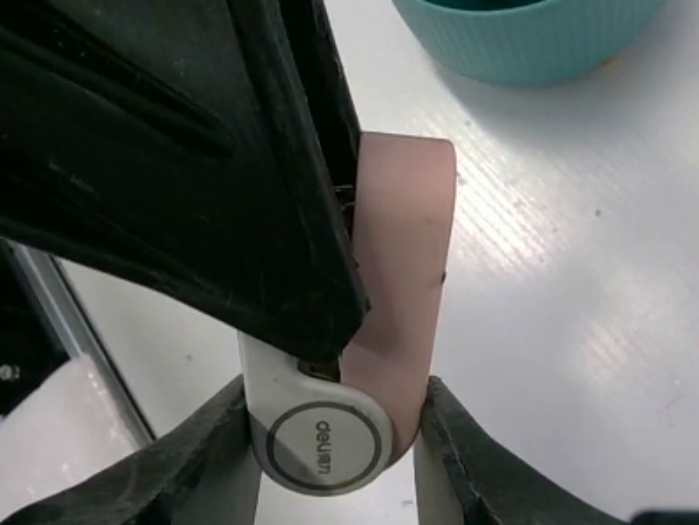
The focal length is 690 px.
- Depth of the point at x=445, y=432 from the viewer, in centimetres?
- ~11cm.
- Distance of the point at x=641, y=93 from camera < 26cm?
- No.
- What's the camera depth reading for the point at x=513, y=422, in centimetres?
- ~34cm.
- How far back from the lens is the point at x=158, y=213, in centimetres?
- ~9cm.
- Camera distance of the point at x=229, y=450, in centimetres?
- ~11cm.
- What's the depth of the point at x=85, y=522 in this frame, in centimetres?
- ~7cm.
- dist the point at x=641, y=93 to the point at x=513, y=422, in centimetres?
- ~18cm.
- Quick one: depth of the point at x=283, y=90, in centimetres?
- ~9cm.
